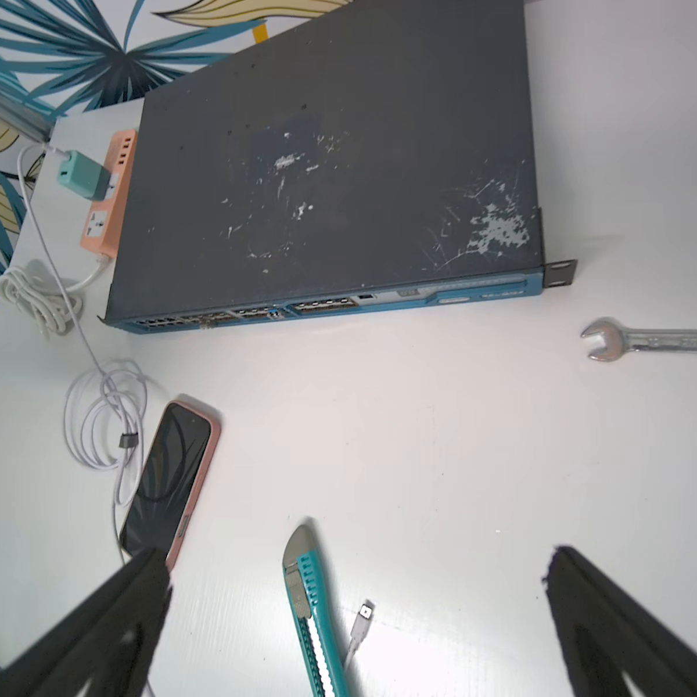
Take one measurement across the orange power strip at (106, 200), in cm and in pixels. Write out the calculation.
Physical size ≈ 16.2 cm
Endpoints: (97, 253), (119, 131)
Apparent size = √((119 − 97)² + (253 − 131)²) = 124 px
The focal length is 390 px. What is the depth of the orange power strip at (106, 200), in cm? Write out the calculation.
Depth = focal length × physical size / apparent size = 390 × 16.2 / 124 = 51.0 cm
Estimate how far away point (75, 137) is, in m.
0.637
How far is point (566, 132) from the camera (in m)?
0.318
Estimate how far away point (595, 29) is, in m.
0.327
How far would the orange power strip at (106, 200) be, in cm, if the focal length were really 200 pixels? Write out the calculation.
Depth = focal length × physical size / apparent size = 200 × 16.2 / 124 = 26.1 cm
